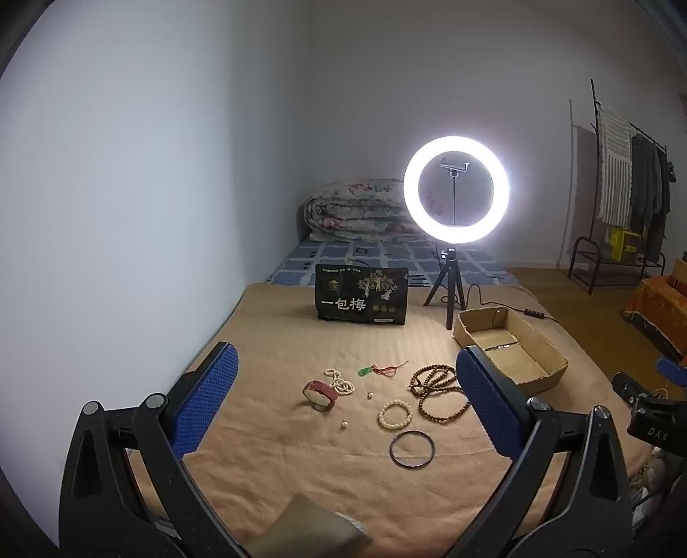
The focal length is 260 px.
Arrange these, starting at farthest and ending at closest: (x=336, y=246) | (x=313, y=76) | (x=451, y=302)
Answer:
(x=313, y=76), (x=336, y=246), (x=451, y=302)

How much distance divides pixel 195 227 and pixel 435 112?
1.687 metres

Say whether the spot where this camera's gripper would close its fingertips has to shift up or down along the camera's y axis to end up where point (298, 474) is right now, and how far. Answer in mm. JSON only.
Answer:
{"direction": "down", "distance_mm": 258}

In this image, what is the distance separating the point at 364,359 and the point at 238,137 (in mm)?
727

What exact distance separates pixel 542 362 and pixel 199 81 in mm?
1034

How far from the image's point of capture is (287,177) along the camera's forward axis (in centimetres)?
121.2

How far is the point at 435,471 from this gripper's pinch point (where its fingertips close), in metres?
0.326

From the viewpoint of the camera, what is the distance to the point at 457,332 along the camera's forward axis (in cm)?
56.1

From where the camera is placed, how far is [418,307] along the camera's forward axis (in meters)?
0.746

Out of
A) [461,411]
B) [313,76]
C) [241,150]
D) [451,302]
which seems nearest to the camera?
[461,411]

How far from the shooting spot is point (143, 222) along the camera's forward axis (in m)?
0.378

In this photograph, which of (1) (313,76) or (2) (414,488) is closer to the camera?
(2) (414,488)

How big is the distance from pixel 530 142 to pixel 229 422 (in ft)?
7.706

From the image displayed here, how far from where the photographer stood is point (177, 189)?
0.469 m

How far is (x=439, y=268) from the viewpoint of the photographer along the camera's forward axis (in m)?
1.065

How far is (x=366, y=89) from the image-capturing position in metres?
1.481

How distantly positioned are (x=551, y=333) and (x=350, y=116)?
166.5 cm

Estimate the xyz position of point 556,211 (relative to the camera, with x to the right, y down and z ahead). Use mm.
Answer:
(1799, -498, 1665)

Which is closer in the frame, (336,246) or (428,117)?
(336,246)

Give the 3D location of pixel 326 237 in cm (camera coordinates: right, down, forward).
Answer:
(-9.3, -18.2, 142.8)

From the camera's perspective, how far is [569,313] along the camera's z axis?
1185 mm

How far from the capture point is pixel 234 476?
273mm

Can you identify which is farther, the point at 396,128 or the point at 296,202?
the point at 396,128

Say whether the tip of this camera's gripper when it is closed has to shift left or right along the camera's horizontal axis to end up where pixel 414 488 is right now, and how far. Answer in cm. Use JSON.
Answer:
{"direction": "right", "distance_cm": 9.7}

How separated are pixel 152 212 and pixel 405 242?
1236 mm

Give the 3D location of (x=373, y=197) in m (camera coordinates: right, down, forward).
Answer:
(0.154, -0.377, 1.327)

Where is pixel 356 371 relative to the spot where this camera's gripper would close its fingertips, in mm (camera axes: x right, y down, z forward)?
(25, 169, 375)
